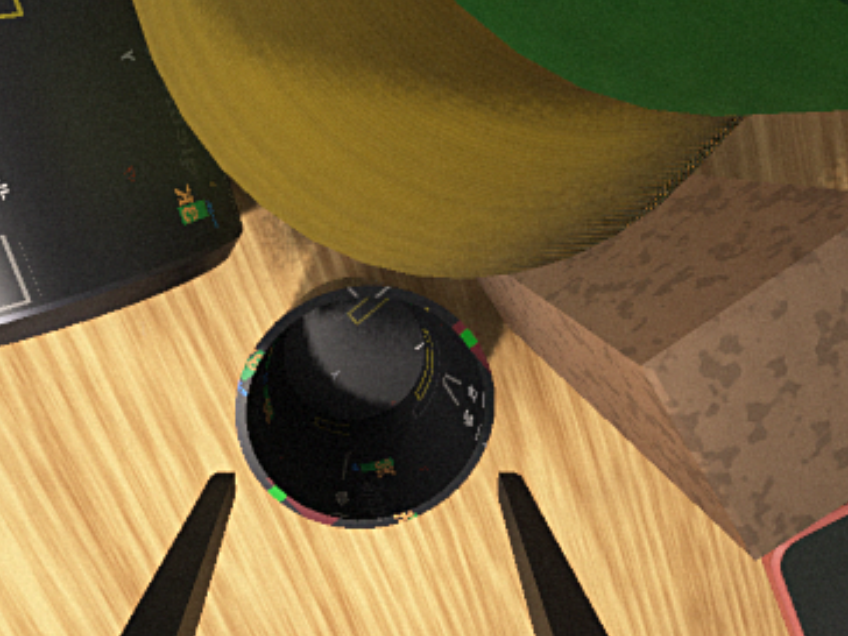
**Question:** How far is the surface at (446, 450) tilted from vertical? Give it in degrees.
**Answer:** 9

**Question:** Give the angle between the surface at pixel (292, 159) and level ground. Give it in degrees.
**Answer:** 64

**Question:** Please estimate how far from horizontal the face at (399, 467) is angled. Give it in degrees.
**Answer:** 81

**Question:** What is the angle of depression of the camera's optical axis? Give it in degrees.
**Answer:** 72

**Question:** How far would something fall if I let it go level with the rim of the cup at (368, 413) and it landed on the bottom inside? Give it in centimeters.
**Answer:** 4

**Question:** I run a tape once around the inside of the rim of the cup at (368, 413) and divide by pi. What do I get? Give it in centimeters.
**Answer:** 5

